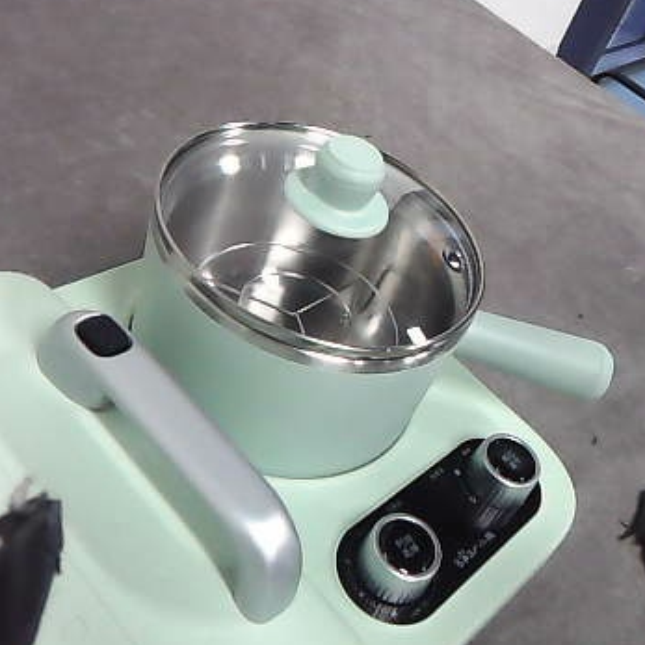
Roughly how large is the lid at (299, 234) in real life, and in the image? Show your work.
Real size ≈ 15.2 cm
Edges: (170, 162), (465, 328)
Size in pixels = √((465 − 170)² + (328 − 162)²) = 338 px
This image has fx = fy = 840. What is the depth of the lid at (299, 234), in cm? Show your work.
Depth = focal length × real size / size in pixels = 840 × 15.2 / 338 = 37.8 cm
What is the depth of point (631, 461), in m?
0.561
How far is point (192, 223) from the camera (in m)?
0.386
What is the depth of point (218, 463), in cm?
30.3
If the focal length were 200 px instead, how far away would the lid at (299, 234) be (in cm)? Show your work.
Depth = focal length × real size / size in pixels = 200 × 15.2 / 338 = 9.0 cm
